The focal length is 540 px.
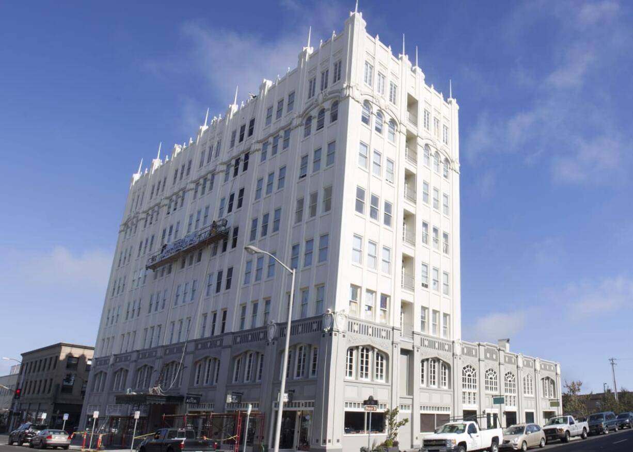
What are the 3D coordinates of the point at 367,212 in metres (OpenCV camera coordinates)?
(3.51, -0.91, 37.34)

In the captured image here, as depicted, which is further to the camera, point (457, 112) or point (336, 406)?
point (457, 112)

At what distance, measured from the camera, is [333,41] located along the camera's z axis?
4266 centimetres

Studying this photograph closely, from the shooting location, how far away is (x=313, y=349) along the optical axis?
33.8m

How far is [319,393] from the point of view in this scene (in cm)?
3148

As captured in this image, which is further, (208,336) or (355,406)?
(208,336)

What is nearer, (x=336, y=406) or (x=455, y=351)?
(x=336, y=406)

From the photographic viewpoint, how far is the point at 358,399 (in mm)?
32594

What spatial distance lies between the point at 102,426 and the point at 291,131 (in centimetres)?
3047

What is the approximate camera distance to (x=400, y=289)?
37.9 metres

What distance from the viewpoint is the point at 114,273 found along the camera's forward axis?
64812 mm

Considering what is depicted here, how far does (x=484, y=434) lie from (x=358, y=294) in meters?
11.2

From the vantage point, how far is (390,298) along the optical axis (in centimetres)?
3709

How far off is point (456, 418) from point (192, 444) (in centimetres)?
2012

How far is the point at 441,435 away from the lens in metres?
26.9

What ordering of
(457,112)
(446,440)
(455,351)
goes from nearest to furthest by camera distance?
(446,440)
(455,351)
(457,112)

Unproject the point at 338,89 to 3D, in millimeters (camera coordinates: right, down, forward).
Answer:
(1661, -10100, 40031)

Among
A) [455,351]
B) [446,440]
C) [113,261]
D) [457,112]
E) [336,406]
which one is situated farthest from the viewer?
[113,261]

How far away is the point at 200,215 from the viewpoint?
51.5 m

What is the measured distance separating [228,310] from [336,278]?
39.3 ft

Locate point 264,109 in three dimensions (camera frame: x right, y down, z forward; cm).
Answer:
(-466, -1035, 4812)

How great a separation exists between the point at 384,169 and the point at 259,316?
14.1 meters

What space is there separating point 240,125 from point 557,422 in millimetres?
35843
